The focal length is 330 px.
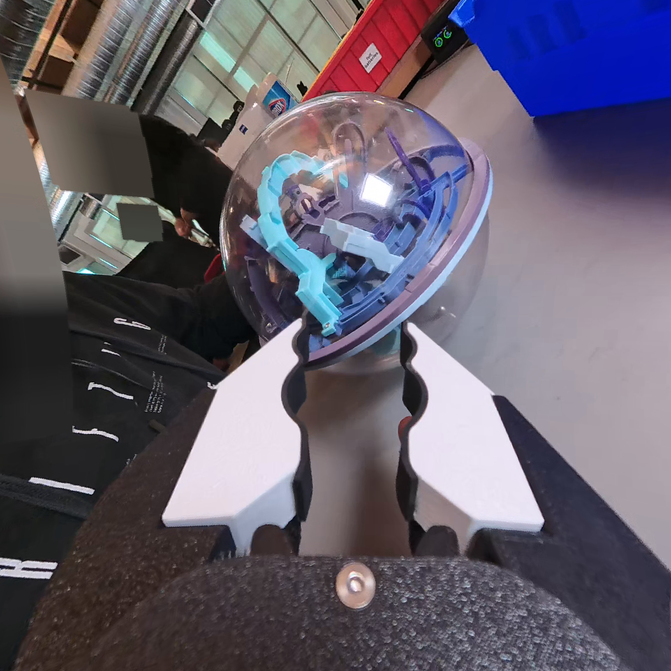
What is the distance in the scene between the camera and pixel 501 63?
25.8cm

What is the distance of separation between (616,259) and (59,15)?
5915 millimetres

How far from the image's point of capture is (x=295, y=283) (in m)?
0.159

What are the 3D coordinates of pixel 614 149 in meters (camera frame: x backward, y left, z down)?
(-0.198, -0.170, -0.113)

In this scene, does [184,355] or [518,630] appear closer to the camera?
[518,630]

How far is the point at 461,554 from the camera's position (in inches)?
2.45

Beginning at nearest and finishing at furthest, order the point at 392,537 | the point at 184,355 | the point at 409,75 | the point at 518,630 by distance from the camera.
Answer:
the point at 518,630 < the point at 392,537 < the point at 184,355 < the point at 409,75

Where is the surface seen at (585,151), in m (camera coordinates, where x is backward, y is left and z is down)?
(-0.216, -0.166, -0.121)

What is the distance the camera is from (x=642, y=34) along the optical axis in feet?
0.550

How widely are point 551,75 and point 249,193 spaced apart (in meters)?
0.230

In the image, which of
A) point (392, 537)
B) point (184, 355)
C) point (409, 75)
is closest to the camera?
point (392, 537)

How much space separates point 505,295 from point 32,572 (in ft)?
1.136

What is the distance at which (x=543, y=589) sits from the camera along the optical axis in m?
0.048

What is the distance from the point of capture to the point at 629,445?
113mm

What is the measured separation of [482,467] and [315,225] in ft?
0.406

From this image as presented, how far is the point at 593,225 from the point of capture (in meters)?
0.179

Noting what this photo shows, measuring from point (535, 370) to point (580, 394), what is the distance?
2.5 cm

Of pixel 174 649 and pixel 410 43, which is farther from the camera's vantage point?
pixel 410 43

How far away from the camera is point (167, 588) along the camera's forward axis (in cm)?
5.0

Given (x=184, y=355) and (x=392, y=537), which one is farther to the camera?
(x=184, y=355)

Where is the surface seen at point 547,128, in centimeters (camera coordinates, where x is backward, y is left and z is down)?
(-26.3, -17.0, -16.4)

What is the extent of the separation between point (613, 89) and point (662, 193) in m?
0.098

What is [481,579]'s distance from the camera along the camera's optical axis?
4.7 centimetres
